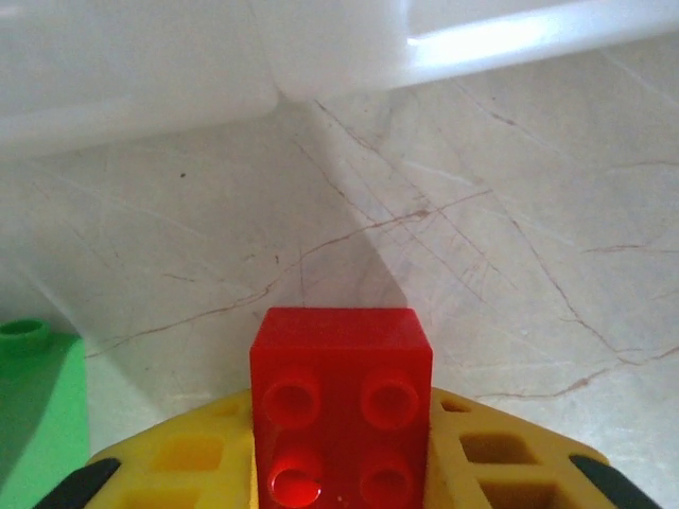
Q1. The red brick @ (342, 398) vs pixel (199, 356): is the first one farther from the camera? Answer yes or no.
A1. no

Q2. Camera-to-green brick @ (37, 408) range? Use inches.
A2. 3.1

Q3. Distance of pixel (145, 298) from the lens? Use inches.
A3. 3.5

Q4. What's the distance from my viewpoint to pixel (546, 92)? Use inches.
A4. 3.1

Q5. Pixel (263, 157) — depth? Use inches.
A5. 3.2

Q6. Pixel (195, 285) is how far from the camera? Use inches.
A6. 3.5

